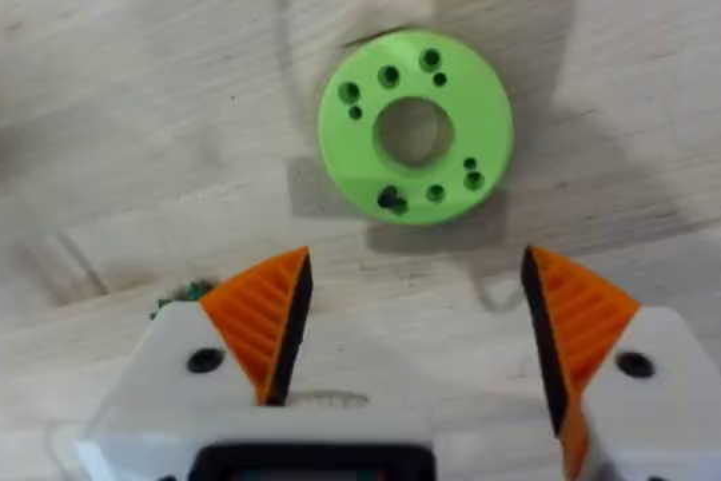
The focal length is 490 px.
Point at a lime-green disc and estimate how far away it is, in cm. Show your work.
Pixel: (415, 64)
Edge pixels: (318, 127), (512, 127)
Size in pixels = 512 - 318 = 194 px
Real size ~ 8.6 cm
Depth = focal length * real size / size in pixels = 490 * 8.6 / 194 = 21.7 cm
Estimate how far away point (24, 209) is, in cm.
28.2
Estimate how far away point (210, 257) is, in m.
0.28
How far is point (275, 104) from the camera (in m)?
0.24
